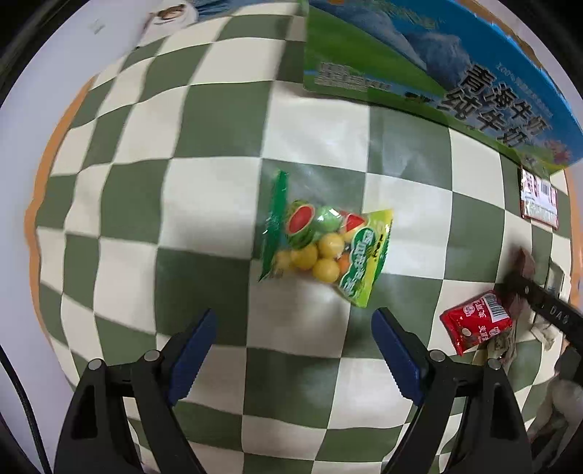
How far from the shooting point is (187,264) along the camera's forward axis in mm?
148

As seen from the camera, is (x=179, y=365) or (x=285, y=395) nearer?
(x=179, y=365)

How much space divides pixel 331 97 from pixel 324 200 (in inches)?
3.36

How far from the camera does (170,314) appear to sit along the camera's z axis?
14.6 centimetres

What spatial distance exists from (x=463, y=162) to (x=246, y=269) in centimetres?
20.3

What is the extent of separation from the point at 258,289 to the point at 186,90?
18.4 cm

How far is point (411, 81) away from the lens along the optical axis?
0.10 meters

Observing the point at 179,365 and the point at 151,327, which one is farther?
the point at 151,327

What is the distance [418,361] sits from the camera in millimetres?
65

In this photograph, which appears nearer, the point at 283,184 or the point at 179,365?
the point at 179,365

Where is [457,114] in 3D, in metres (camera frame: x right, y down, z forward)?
(0.129, -0.104, 0.118)

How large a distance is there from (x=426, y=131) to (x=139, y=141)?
249 millimetres

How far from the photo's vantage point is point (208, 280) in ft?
0.49

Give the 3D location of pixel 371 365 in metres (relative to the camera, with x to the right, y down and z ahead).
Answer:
(0.060, 0.093, 0.149)

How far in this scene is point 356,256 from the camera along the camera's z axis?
13.5cm

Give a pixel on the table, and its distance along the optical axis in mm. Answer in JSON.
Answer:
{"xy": [204, 120], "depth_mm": 147}

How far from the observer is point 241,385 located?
14.7cm

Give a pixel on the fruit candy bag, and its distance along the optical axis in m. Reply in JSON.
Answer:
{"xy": [324, 248], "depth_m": 0.133}

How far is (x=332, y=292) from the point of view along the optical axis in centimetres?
15.0
